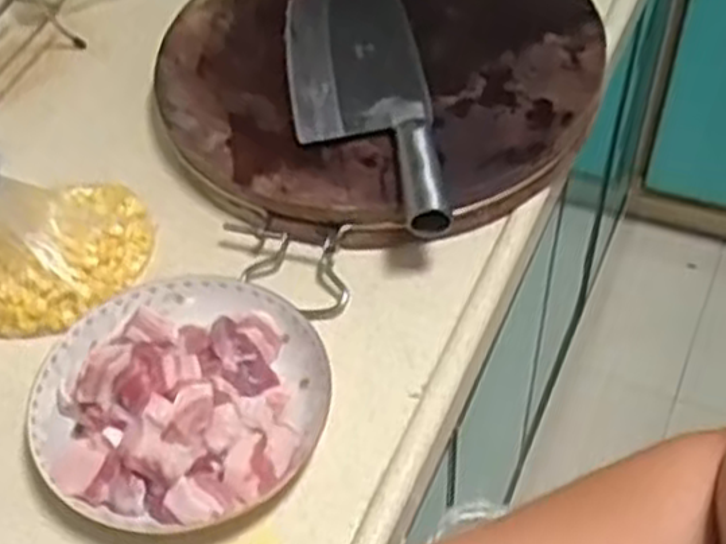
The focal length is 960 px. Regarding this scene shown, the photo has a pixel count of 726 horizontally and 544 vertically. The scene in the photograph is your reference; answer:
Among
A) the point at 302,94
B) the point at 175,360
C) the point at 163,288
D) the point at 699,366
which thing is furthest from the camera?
the point at 699,366

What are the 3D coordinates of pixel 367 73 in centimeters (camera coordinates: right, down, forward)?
(0.3, -16.4, 82.6)

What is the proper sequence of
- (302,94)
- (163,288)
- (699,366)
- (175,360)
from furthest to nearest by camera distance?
(699,366) > (302,94) > (163,288) > (175,360)

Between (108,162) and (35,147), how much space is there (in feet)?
0.245

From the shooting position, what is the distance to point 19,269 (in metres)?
0.724

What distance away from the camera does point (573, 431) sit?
1814 mm

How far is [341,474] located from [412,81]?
1.124 feet

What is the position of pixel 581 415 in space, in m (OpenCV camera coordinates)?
(0.415, 0.274, 1.827)

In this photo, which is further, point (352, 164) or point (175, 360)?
point (352, 164)

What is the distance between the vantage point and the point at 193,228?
803 mm

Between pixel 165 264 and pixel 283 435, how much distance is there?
0.708 feet

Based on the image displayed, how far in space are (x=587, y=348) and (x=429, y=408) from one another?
4.085ft

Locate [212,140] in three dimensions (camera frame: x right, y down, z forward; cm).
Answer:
(-12.2, -10.5, 78.8)

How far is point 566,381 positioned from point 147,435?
133.6 centimetres

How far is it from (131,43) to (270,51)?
0.157 metres

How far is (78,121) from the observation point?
0.924m

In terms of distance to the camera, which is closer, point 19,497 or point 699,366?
point 19,497

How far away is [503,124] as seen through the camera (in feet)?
2.561

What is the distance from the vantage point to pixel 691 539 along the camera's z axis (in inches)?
15.01

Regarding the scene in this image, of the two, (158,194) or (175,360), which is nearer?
(175,360)

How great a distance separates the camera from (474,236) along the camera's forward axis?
2.506ft

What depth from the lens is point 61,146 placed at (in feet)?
2.987

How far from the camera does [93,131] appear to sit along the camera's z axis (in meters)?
0.919
